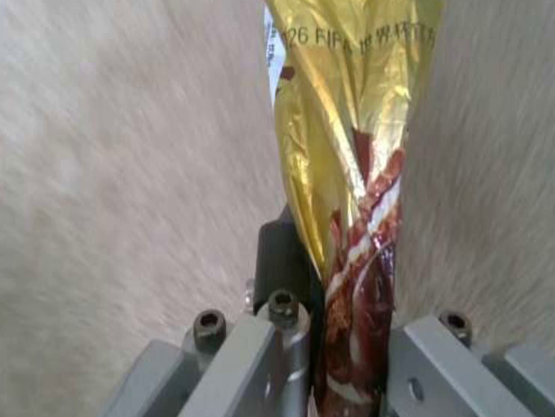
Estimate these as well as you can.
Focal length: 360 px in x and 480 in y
- depth of pixel (227, 70): 20.5 centimeters
- camera depth of pixel (16, 52): 24.0 centimeters
- which nearer pixel (521, 151) or pixel (159, 305): pixel (521, 151)
- true distance pixel (521, 151) to pixel (227, 70): 15.1 centimeters
